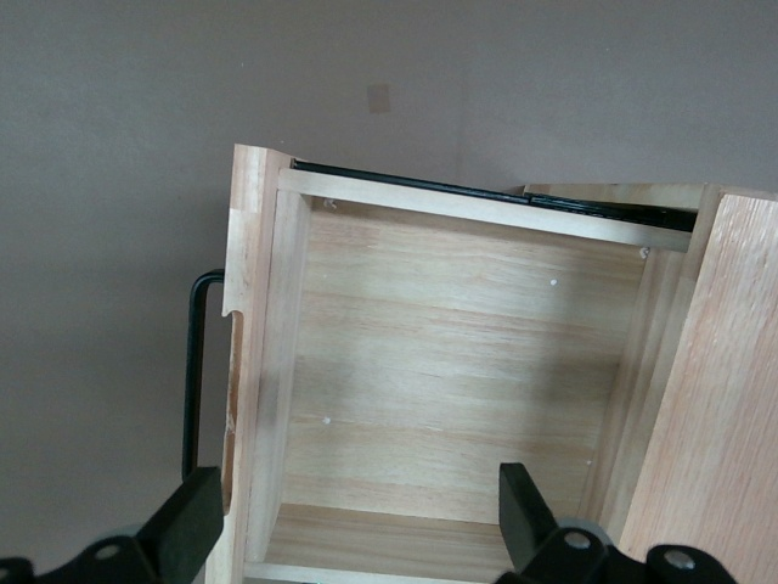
Operator: Please say distance from gripper finger tip until the black handle seen at (193, 371). No need to be exact.
Robot: About 195 mm.
